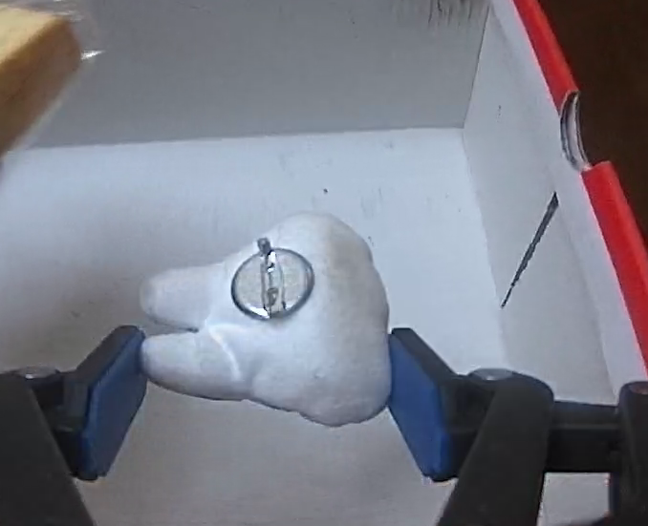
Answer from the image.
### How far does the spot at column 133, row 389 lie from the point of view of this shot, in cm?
12.5 cm.

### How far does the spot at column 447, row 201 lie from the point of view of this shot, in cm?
31.8 cm.

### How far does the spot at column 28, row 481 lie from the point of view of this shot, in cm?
6.8 cm.

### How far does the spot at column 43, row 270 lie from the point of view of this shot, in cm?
29.2 cm.

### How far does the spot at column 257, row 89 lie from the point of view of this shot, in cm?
31.2 cm.

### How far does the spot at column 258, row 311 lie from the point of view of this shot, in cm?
13.9 cm.

